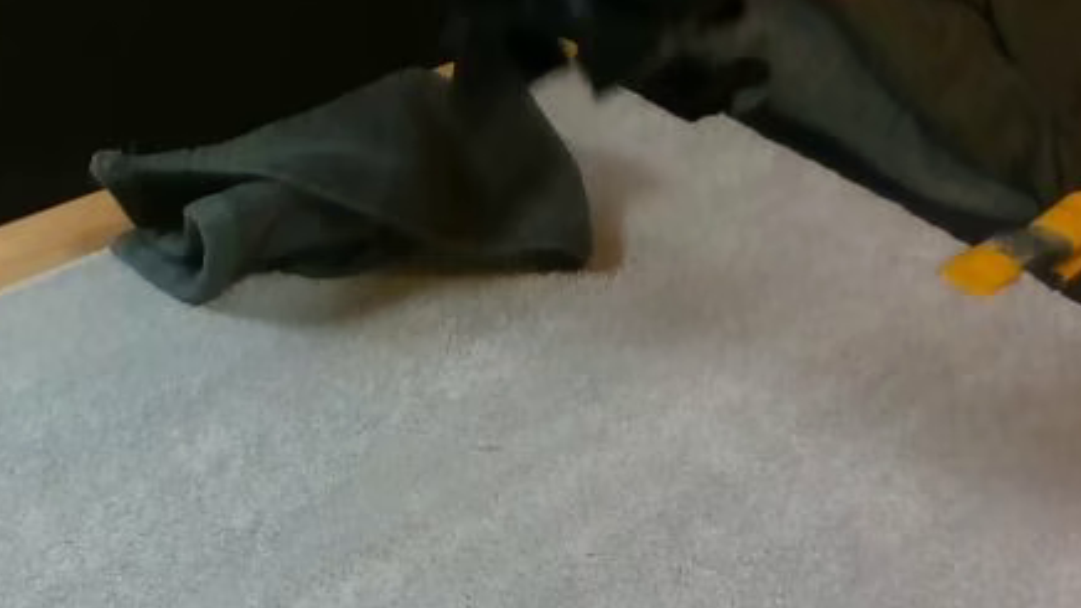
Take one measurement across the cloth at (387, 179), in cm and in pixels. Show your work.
Actual size ≈ 22.4 cm
Edge pixels: (123, 204), (572, 162)
Size in pixels = √((572 − 123)² + (204 − 162)²) = 451 px
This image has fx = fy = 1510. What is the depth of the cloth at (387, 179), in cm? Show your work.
Distance from the camera = focal length × actual size / size in pixels = 1510 × 22.4 / 451 = 75.0 cm
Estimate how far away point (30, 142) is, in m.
0.801
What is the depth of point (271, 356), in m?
0.676
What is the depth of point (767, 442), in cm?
64.4
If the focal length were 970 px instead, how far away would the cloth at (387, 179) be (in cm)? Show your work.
Distance from the camera = focal length × actual size / size in pixels = 970 × 22.4 / 451 = 48.2 cm
